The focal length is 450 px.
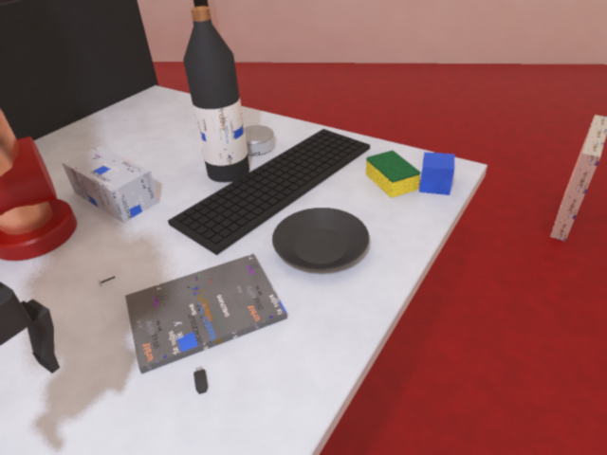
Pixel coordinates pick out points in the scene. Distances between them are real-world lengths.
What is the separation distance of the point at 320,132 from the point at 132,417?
698 mm

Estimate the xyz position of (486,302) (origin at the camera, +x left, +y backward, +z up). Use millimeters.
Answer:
(-681, -1674, -281)

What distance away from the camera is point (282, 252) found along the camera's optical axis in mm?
697

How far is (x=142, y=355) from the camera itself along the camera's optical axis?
56.7cm

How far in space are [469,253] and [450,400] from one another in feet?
2.309

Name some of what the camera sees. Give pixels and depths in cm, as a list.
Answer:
- sponge (393, 173): 81.9 cm
- book (201, 311): 62.0 cm
- can (259, 139): 95.8 cm
- block (437, 173): 80.6 cm

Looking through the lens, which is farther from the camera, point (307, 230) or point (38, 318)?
point (307, 230)

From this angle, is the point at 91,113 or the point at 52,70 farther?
the point at 91,113

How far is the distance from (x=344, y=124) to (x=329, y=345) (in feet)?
8.033

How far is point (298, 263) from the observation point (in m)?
0.682

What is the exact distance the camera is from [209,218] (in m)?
0.783

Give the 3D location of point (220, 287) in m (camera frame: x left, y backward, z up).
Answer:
(0.121, -0.653, -0.088)

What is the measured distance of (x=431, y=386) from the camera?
1419 millimetres

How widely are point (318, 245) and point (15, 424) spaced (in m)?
0.457

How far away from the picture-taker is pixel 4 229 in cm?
73.6

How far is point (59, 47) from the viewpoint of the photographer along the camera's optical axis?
1065 mm

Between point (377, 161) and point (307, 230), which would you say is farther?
point (377, 161)

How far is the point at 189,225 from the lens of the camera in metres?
0.770
